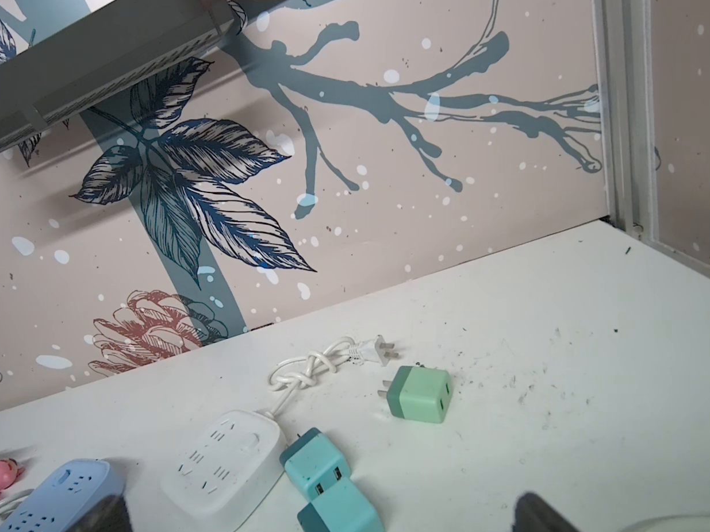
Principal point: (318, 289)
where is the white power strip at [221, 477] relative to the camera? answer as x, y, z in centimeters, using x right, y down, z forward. (-8.3, 14.5, 32.1)
